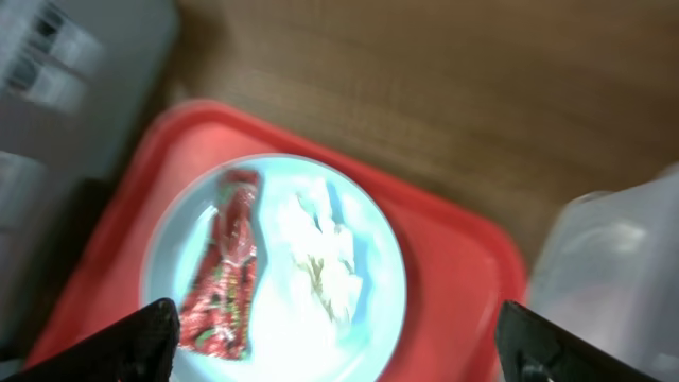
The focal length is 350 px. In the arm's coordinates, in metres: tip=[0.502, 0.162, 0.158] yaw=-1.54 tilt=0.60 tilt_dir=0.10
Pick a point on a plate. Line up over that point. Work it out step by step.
Plate: pixel (289, 359)
Where the gripper would land: (347, 275)
Offset right in the picture: about -0.042 m
Offset up in the picture: about -0.060 m
Picture right, in the arm's axes = (cos(yaw), sin(yaw)) = (cos(-1.54), sin(-1.54)) = (0.031, -1.000)
Picture up, in the arm's axes = (-sin(yaw), cos(yaw)) = (1.000, 0.031)
Move = offset right * picture right + offset up * picture up = -0.042 * (0.031, -1.000) + (-0.060) * (1.000, 0.031) = (-0.061, 0.040) m
New position = tip + move = (0.502, 0.162) + (-0.061, 0.040) = (0.441, 0.202) m
Distance to move = sqrt((-0.061)^2 + 0.040^2) = 0.073 m
Lined up already (within 0.02 m)? 0.073 >= 0.02, so no
